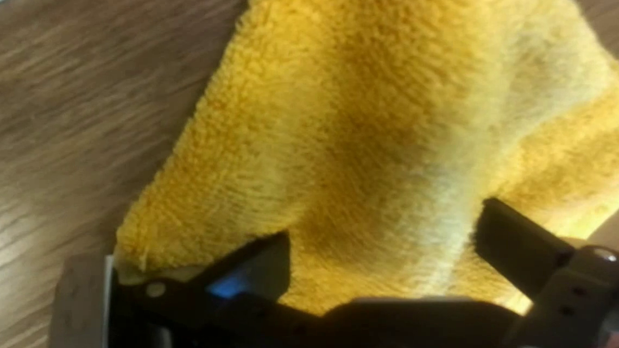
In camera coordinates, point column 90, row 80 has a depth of 0.106 m.
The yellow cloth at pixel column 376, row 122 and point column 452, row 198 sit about 0.037 m from each other.
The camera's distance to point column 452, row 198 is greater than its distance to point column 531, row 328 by 0.052 m.
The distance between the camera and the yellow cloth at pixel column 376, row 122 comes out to 0.117 m.
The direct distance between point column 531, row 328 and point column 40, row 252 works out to 0.133 m.
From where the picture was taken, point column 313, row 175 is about 0.126 m away.
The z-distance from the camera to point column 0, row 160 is 0.108 m.
